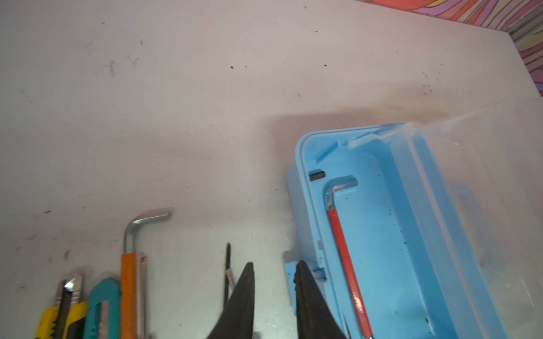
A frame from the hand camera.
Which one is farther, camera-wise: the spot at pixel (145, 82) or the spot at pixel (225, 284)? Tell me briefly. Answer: Farther: the spot at pixel (145, 82)
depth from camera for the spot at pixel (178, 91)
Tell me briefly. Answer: Looks like 24.7 centimeters.
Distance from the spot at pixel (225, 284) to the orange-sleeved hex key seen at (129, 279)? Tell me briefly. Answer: Close to 8.7 centimeters.
